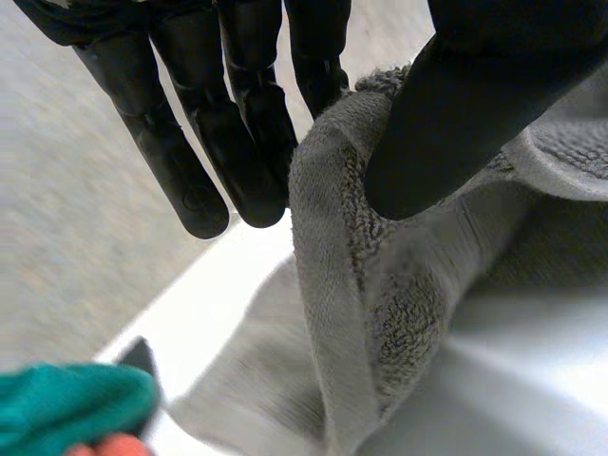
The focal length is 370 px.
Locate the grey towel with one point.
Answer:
[351,286]

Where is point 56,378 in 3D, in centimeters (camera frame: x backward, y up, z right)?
(-25.3, -10.1, -17.0)

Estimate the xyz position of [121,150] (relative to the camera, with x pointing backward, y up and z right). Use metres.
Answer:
(-0.571, 0.124, -0.283)

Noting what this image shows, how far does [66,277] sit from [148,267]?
116mm

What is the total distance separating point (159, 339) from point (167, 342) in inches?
1.25

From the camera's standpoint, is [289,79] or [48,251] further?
[289,79]

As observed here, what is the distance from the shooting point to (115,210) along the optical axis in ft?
1.886

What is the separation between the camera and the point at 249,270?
17.27 inches

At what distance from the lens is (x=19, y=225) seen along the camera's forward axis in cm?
52.3

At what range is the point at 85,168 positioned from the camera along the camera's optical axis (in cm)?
55.2

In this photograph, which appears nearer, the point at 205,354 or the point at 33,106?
the point at 205,354

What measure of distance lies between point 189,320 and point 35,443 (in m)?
0.208

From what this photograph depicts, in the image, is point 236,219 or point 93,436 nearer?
point 93,436

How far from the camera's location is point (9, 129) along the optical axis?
1.668 feet

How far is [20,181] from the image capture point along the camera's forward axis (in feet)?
1.703

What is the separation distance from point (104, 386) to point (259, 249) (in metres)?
0.239

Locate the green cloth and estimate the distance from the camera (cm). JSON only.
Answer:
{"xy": [66, 409], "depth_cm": 24.7}

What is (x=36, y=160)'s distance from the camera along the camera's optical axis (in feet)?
1.722

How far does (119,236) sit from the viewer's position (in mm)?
580
